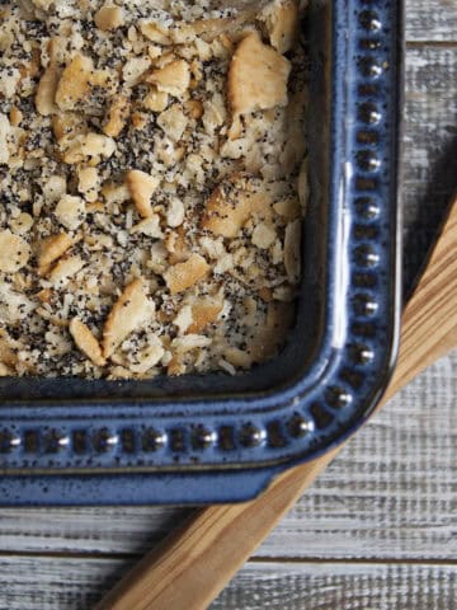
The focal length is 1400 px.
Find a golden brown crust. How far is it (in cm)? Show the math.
Position in the image: (257, 76)
Edges: (253, 111), (258, 34)
Size in the image = √((258 − 253)² + (111 − 34)²) = 77 px
Actual size ≈ 2.4 cm
Depth = focal length × actual size / size in the image = 1400 × 2.4 / 77 = 43.6 cm
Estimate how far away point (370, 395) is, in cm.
42.0
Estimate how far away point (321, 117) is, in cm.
43.1
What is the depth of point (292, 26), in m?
0.445
